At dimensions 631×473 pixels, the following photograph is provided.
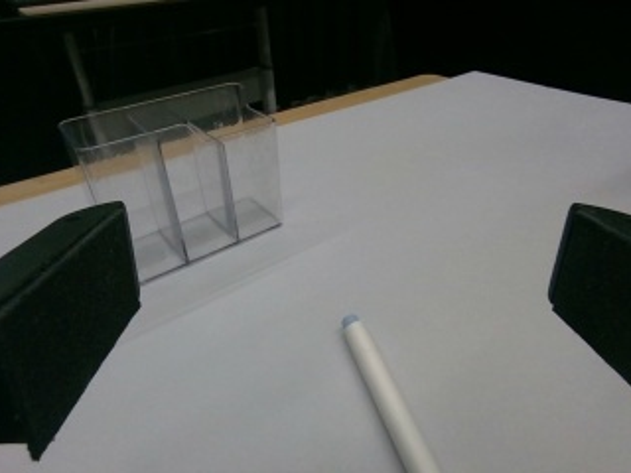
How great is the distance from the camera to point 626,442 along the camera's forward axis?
0.190 m

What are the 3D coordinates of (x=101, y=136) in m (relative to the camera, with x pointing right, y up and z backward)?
(-0.146, 0.068, -0.290)

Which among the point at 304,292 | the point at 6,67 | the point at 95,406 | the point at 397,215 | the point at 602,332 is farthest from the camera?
the point at 6,67

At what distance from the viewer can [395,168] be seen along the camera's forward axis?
43.3cm

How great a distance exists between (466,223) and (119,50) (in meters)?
2.036

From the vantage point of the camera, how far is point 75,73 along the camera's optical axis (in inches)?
59.36

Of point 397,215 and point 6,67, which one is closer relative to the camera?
point 397,215

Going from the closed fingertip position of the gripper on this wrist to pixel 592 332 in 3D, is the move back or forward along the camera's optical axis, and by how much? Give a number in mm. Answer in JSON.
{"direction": "back", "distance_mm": 30}

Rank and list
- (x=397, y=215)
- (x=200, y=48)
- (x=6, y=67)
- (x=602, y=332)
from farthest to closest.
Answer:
1. (x=200, y=48)
2. (x=6, y=67)
3. (x=397, y=215)
4. (x=602, y=332)

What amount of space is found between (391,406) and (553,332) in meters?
0.115

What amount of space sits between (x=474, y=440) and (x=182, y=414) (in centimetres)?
14.0

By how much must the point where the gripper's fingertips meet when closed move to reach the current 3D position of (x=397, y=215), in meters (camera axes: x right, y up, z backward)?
(0.060, 0.019, -0.248)

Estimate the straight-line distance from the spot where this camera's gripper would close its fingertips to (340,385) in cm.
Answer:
13.4

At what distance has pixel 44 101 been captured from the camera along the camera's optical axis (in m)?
1.490

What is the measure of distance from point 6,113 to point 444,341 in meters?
1.708

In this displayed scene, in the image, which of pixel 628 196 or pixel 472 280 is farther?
pixel 628 196

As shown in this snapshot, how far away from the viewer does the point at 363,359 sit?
0.222 meters

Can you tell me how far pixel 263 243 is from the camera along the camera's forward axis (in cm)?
33.4

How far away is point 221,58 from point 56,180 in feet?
6.282

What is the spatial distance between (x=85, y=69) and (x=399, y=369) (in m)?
1.710

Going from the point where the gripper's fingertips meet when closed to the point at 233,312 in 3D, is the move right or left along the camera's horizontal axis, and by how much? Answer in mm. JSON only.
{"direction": "left", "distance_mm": 61}

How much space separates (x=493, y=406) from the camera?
20.8 centimetres

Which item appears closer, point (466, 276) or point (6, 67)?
point (466, 276)

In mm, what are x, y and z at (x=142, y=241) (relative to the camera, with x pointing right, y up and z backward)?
(-115, -3, -284)

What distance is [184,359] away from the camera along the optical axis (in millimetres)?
242

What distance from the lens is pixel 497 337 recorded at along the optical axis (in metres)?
0.244

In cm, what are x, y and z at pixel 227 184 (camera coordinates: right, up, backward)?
(-6.2, 3.7, -30.2)
